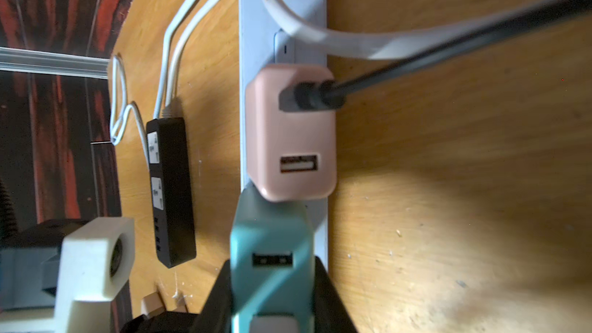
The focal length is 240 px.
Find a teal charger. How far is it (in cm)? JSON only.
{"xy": [273, 260], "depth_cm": 7.4}
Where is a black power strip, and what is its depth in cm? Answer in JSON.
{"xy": [169, 162], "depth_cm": 27.3}
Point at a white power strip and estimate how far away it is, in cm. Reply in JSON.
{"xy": [268, 45], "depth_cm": 11.6}
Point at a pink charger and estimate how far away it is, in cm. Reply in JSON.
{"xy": [290, 141], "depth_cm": 7.6}
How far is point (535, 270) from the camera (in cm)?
8.3
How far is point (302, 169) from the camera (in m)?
0.077
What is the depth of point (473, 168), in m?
0.093
